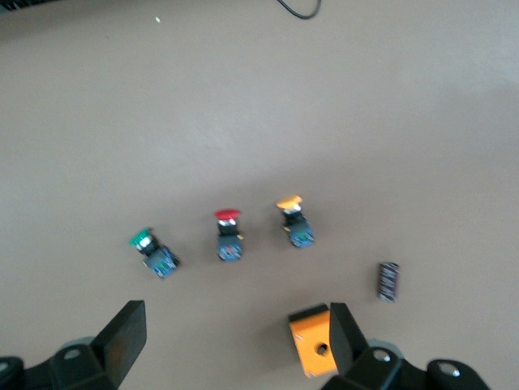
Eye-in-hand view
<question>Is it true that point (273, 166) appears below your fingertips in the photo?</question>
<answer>No.</answer>
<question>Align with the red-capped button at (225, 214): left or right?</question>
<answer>Left.</answer>
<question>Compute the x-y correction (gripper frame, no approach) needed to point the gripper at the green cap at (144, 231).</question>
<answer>17.1 centimetres left, 3.5 centimetres down.</answer>
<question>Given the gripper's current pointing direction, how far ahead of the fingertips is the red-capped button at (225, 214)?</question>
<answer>33.4 centimetres.</answer>
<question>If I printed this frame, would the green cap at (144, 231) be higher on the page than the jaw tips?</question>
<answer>Yes.</answer>
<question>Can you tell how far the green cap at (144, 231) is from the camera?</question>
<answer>49.5 centimetres.</answer>
